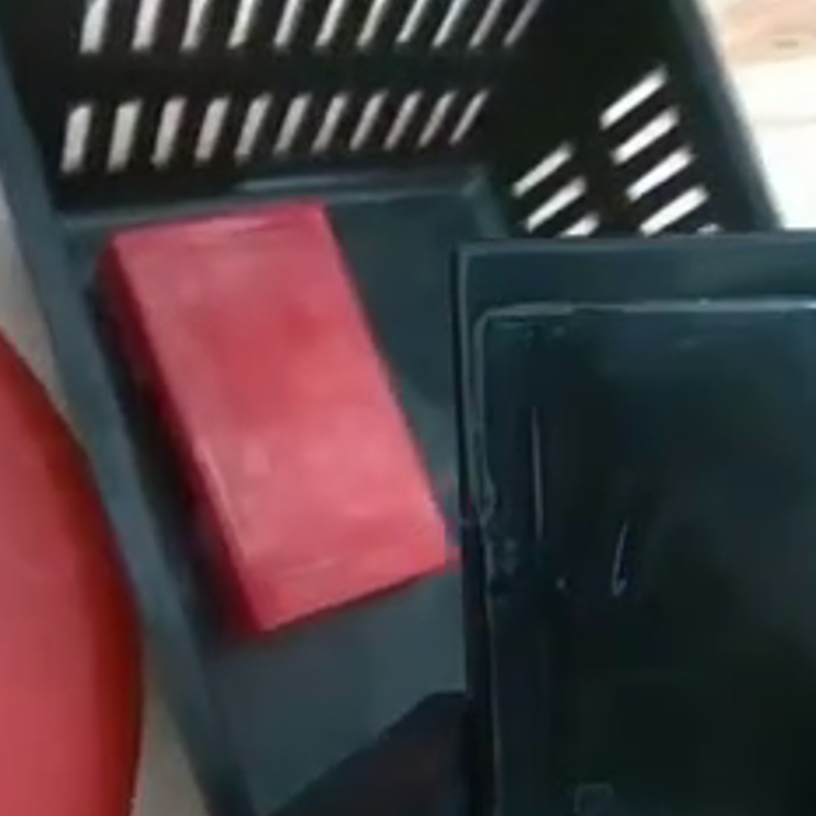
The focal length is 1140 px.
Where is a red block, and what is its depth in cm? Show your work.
Position in the image: (225, 288)
Edges: (202, 222), (347, 602)
Apparent size = √((347 − 202)² + (602 − 222)²) = 407 px
True size ≈ 6.0 cm
Depth = focal length × true size ÷ apparent size = 1140 × 6.0 ÷ 407 = 16.8 cm
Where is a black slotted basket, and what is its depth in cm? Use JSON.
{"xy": [436, 71], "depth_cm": 18.7}
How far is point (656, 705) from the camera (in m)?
0.097
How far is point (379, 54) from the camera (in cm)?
17.7
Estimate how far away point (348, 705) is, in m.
0.181
